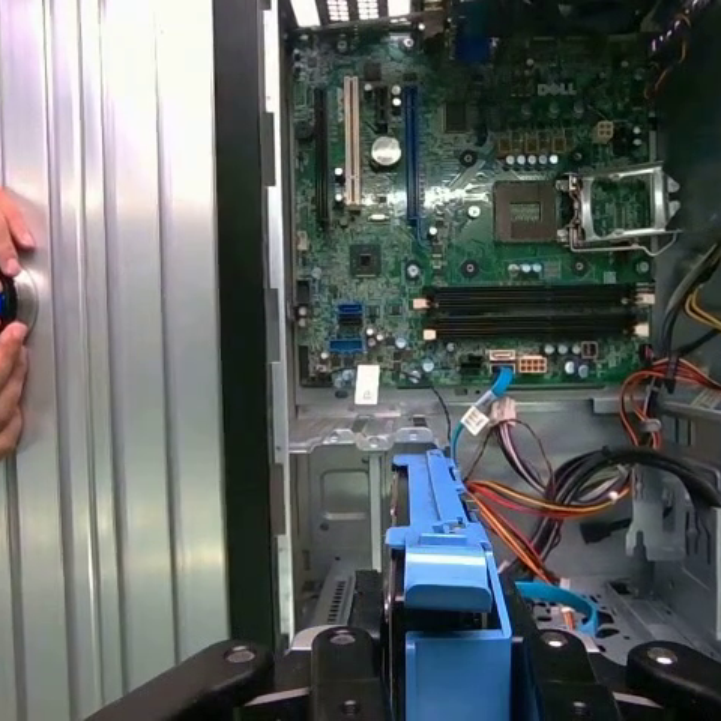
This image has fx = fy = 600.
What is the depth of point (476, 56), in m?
0.402
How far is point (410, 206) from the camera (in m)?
0.404
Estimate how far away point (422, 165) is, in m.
0.405
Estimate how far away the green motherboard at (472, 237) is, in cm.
41.0
